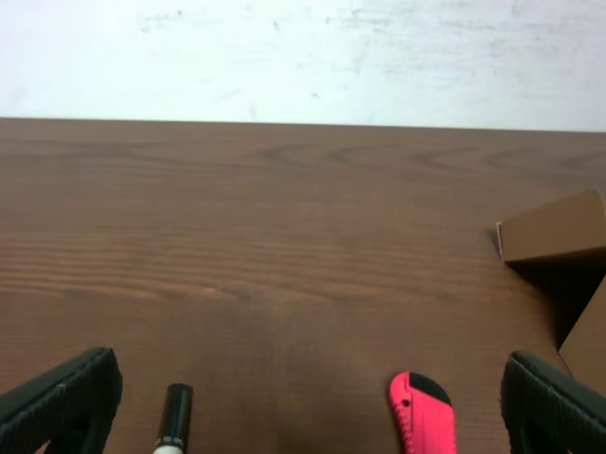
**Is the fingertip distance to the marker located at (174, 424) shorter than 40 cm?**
Yes

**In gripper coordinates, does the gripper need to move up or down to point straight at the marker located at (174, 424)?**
Down

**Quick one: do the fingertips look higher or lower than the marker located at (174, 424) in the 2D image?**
Higher

